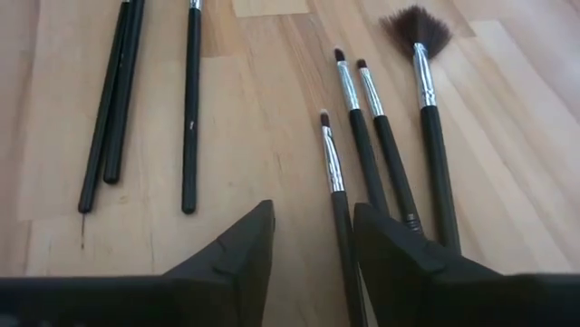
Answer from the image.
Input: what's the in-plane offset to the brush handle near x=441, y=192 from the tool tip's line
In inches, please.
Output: Just 1.9 inches right and 0.3 inches up.
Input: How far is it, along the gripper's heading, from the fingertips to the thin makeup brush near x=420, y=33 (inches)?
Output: The thin makeup brush near x=420, y=33: 2.6 inches.
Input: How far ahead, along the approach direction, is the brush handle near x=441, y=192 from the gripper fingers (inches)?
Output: Roughly 0.2 inches ahead of the tips.
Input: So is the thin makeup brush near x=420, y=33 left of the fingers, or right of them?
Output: Right, no doubt.
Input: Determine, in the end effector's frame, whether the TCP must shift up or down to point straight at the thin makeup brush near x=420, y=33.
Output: Move up.
